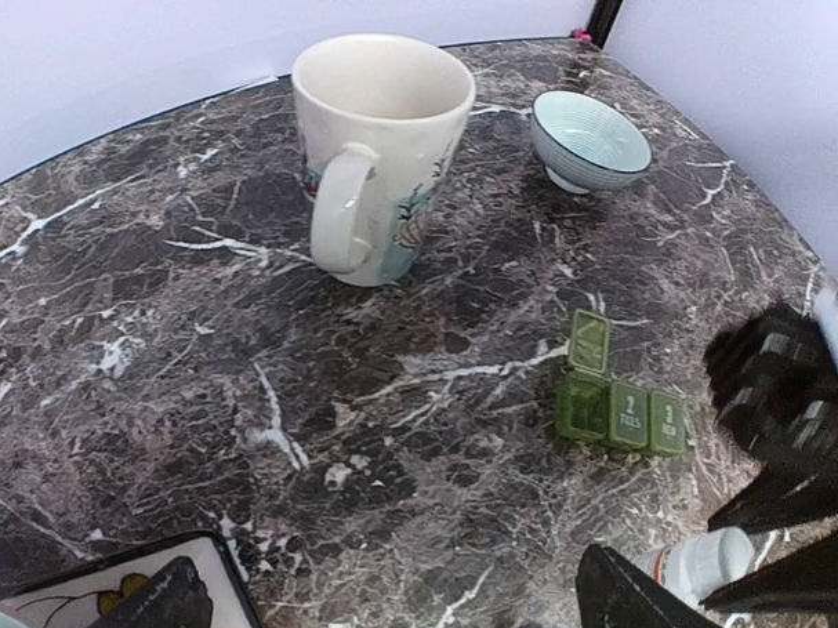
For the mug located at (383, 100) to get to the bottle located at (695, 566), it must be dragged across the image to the right.
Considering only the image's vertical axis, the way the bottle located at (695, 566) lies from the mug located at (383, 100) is down.
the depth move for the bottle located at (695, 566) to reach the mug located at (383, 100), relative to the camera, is farther
